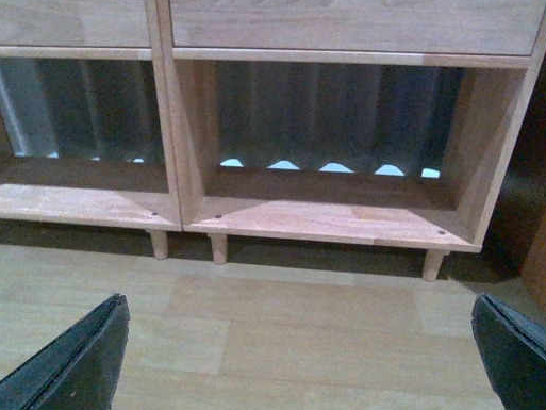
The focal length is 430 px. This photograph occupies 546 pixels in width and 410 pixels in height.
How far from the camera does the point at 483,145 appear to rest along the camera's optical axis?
0.798 m

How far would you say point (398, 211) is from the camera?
37.12 inches

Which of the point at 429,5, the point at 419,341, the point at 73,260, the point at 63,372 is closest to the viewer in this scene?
the point at 63,372

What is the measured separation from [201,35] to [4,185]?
66.5 cm

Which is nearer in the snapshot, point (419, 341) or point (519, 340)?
point (519, 340)

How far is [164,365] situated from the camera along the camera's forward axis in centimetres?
71.1

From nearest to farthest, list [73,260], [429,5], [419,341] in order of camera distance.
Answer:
[429,5], [419,341], [73,260]

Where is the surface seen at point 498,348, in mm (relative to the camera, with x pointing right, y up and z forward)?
(49, -31, 91)

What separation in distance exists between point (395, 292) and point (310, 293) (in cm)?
17.6

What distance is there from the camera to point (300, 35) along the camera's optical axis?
658 mm

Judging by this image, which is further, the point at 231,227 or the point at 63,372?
the point at 231,227

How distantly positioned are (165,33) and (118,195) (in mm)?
429

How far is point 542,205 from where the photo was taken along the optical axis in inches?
31.77

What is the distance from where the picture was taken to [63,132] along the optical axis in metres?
1.082

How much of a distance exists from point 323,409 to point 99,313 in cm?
64.4

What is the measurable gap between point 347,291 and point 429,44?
1.597 feet

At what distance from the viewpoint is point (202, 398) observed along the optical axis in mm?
660

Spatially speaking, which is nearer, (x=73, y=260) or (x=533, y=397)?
(x=533, y=397)

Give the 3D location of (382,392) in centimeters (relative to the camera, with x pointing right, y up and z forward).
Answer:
(17.6, -30.1, 67.5)

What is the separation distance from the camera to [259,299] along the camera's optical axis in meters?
0.851

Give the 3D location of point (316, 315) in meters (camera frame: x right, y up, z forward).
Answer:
(0.084, -0.215, 0.818)

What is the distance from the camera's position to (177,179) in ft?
2.736

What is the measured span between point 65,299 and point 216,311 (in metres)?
0.312
